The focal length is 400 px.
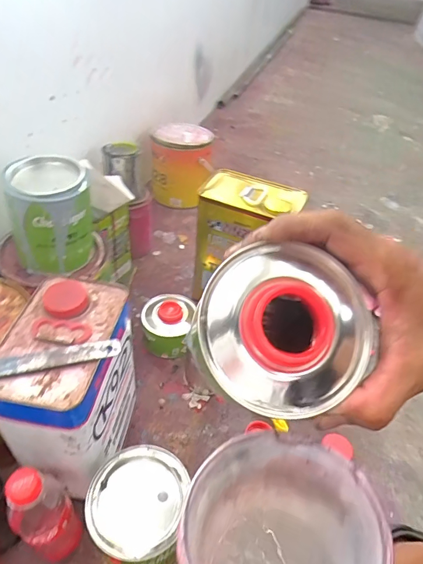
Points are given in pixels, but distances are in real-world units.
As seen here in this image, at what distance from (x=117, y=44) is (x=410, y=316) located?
1.272 meters

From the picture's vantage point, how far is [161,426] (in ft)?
2.008

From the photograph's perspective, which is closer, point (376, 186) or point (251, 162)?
point (376, 186)

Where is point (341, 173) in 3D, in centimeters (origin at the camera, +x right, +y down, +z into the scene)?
(40.6, -33.9, 123.7)

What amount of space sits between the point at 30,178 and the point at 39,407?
0.310m

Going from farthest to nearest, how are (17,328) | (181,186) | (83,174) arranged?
(181,186) > (83,174) > (17,328)

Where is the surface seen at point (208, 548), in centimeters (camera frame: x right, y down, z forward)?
(-0.2, 17.0, 25.3)

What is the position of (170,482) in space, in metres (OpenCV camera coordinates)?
(-0.046, 0.222, 0.440)

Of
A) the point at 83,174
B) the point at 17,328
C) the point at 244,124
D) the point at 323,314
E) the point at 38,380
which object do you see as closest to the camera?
the point at 323,314

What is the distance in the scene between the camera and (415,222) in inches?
42.62

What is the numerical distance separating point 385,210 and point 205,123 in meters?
0.737

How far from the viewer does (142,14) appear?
1.168 m

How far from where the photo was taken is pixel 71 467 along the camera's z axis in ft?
1.481

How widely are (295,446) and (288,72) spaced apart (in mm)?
2319

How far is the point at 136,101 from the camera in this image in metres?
1.279

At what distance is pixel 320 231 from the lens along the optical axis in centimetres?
22.6

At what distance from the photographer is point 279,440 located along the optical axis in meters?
0.231

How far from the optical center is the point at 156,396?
645 mm

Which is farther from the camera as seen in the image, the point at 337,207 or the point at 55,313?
the point at 337,207

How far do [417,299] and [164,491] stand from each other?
34.5 centimetres

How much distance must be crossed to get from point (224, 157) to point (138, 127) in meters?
0.301

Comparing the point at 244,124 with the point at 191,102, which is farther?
the point at 244,124

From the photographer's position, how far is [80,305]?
1.455ft
